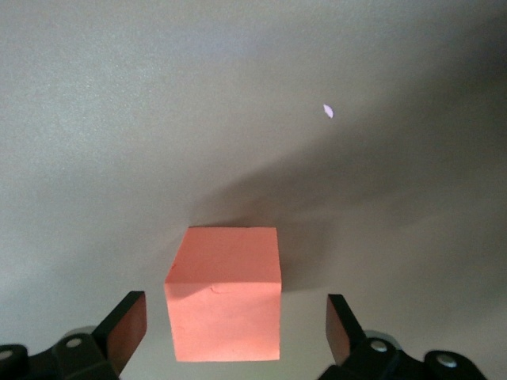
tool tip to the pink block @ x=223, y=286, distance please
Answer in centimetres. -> 1.5 cm
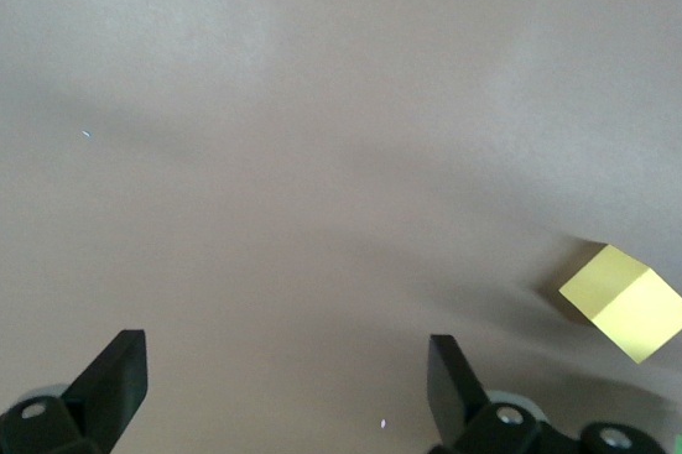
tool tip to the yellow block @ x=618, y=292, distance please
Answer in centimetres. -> 34.3 cm
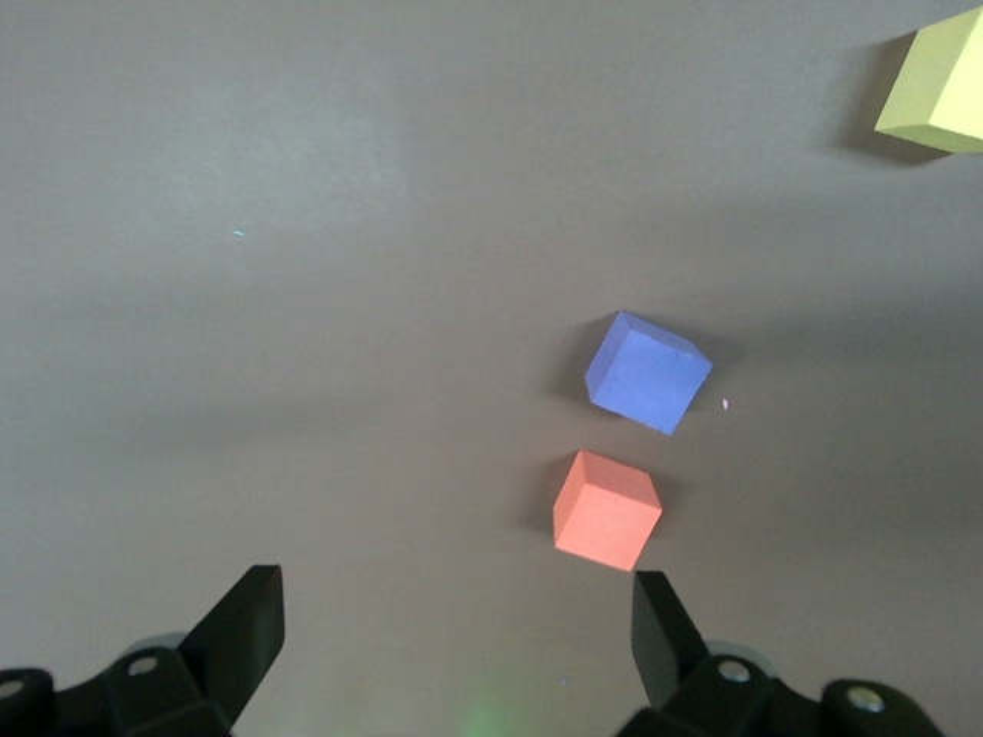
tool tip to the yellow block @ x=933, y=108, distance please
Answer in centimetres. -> 39.2 cm
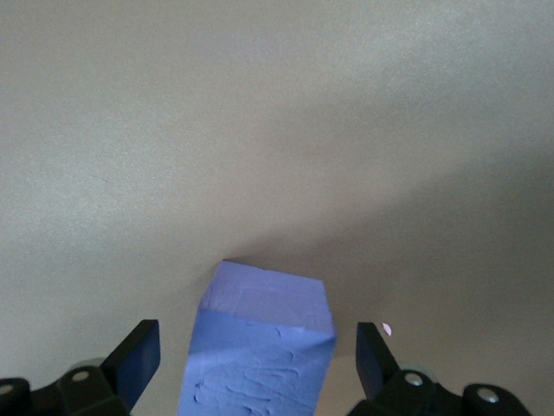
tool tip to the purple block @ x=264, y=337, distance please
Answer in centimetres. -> 2.5 cm
